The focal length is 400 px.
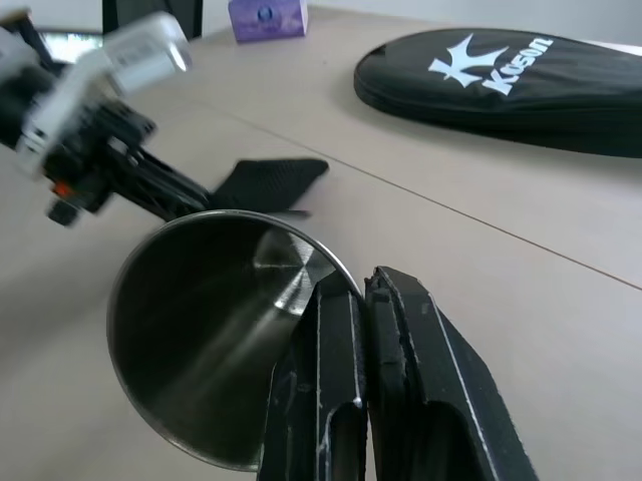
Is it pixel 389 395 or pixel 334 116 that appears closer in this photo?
pixel 389 395

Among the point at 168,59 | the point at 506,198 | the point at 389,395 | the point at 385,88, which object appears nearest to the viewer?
the point at 389,395

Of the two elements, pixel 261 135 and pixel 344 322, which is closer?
pixel 344 322

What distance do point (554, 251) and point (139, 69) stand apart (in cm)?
27.6

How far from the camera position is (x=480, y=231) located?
0.29 metres

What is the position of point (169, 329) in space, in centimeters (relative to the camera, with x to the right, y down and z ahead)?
(-4.0, 2.3, 10.5)

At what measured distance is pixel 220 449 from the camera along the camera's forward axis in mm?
94

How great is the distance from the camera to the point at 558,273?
25.5cm

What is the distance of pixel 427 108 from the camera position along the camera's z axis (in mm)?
384

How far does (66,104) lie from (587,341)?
299 mm

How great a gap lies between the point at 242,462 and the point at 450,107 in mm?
361

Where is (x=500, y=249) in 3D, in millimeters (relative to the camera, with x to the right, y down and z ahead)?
(126, 6, 277)

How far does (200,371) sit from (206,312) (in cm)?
1.8

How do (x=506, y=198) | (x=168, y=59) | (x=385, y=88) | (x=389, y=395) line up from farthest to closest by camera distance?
(x=385, y=88), (x=506, y=198), (x=168, y=59), (x=389, y=395)

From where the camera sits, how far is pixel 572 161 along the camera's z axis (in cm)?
33.6

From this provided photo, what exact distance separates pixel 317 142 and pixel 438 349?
1.181ft

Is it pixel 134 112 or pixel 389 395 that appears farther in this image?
pixel 134 112

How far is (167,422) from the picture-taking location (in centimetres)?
9.3

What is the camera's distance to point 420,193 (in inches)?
12.94

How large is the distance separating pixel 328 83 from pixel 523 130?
0.796ft

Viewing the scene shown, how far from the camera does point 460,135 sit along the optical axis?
383 mm

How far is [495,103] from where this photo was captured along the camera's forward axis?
1.168ft

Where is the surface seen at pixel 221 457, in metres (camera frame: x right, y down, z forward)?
(-0.023, 0.050, 0.092)
